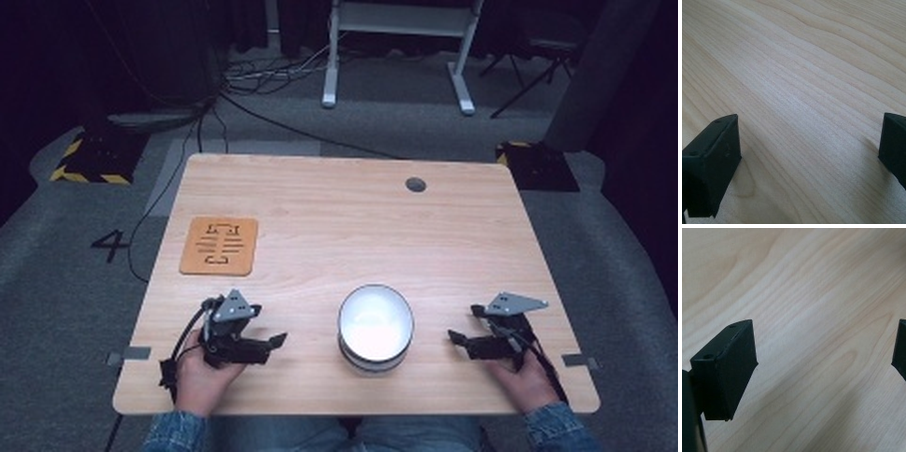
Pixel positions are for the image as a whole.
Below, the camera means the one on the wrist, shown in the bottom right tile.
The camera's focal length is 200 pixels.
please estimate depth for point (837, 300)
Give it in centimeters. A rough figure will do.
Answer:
16
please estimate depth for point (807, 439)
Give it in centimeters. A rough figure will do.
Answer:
11
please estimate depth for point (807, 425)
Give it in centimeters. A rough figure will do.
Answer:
11
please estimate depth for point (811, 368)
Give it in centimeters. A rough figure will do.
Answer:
13
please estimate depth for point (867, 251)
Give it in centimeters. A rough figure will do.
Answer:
19
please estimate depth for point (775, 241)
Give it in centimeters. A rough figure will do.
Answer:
19
